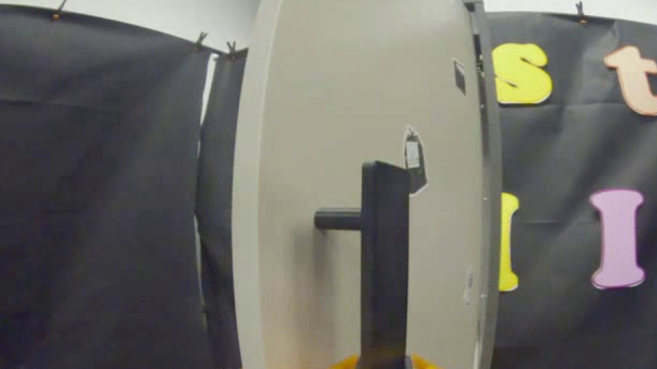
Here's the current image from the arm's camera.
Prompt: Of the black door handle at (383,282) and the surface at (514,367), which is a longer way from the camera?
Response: surface at (514,367)

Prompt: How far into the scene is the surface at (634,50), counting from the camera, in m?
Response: 0.684

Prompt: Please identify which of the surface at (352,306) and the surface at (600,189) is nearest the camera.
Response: surface at (352,306)

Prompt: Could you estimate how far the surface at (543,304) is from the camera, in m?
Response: 0.696

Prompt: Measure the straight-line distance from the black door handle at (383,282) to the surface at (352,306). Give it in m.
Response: 0.044

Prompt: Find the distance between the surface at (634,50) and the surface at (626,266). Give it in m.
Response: 0.772

